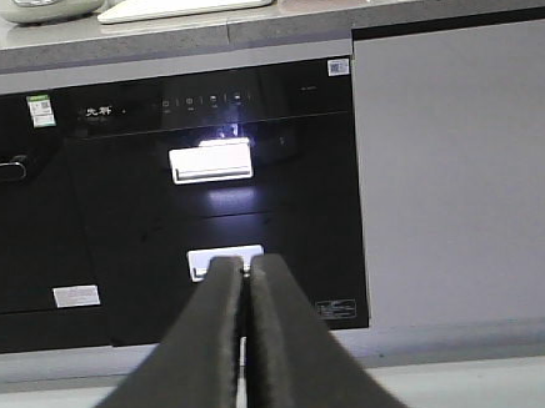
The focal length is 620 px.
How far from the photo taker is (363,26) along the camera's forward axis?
110.9 centimetres

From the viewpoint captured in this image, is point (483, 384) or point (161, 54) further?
point (483, 384)

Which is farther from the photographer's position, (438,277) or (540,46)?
(438,277)

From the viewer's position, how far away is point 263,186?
1.276 metres

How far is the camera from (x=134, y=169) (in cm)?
126.0

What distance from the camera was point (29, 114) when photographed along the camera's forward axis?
120.3 centimetres

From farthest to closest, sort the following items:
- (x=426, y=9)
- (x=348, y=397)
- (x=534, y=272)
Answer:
(x=534, y=272) > (x=426, y=9) > (x=348, y=397)

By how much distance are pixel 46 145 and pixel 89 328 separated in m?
0.460

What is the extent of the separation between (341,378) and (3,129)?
50.25 inches

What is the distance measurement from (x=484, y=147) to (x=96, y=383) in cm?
103.7

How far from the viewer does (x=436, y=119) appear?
3.925 feet

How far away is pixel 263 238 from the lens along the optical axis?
4.377 feet

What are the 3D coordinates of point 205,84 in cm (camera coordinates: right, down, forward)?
(-12.9, -23.1, 117.3)

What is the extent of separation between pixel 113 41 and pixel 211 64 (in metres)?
0.189

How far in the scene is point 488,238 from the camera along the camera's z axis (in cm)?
132.3

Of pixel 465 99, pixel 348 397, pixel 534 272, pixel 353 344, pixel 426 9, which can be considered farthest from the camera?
pixel 353 344

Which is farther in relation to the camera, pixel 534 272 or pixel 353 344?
pixel 353 344

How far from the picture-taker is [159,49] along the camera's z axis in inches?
44.49

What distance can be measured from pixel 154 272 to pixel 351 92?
1.924 ft

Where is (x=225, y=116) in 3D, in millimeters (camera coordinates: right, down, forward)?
(-92, -172, 1204)

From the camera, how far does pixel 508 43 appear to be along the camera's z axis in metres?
1.125

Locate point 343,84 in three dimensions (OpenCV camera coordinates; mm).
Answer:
(135, -229, 1171)

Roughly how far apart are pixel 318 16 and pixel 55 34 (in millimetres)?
537
